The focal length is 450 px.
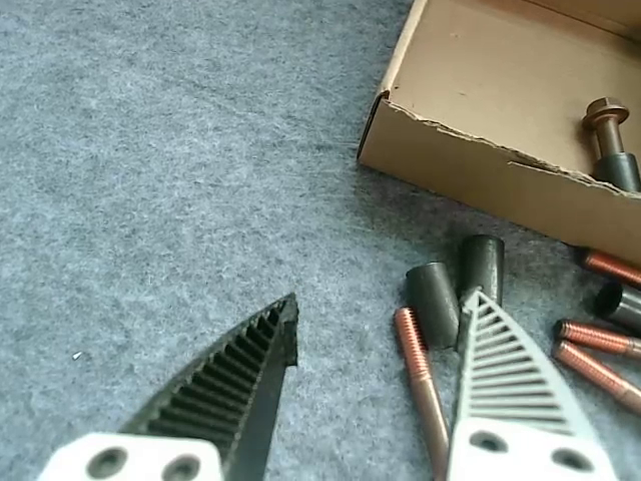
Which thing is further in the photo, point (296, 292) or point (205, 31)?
point (205, 31)

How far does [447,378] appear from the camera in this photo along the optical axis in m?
0.187

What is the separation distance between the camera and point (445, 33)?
0.257m

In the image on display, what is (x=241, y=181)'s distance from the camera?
21.2 centimetres

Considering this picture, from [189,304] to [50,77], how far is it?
0.138 m

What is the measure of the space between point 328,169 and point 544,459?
16.5 cm

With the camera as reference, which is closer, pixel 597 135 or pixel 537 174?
pixel 537 174

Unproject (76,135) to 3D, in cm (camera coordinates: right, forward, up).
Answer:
(-11.5, 21.3, 4.9)

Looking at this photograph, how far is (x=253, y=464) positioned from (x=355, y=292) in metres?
0.112

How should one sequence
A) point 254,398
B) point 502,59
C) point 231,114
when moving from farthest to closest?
point 502,59 > point 231,114 > point 254,398

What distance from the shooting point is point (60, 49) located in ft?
0.760

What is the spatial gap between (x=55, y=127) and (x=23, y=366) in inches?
4.31

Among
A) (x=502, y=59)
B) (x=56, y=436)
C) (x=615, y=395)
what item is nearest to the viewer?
(x=56, y=436)

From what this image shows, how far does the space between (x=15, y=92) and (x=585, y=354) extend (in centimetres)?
28.7

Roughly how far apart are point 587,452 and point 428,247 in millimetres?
139

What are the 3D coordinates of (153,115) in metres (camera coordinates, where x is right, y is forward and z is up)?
(-0.081, 0.222, 0.060)

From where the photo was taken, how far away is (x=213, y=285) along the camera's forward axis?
192 millimetres

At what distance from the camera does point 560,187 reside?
6.98 inches

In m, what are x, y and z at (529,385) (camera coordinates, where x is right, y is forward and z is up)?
(0.042, 0.092, -0.029)

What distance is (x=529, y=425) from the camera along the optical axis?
83 millimetres

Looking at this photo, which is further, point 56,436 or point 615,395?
point 615,395

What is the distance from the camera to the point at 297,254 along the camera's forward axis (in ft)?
0.659

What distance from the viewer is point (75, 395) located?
0.562 feet
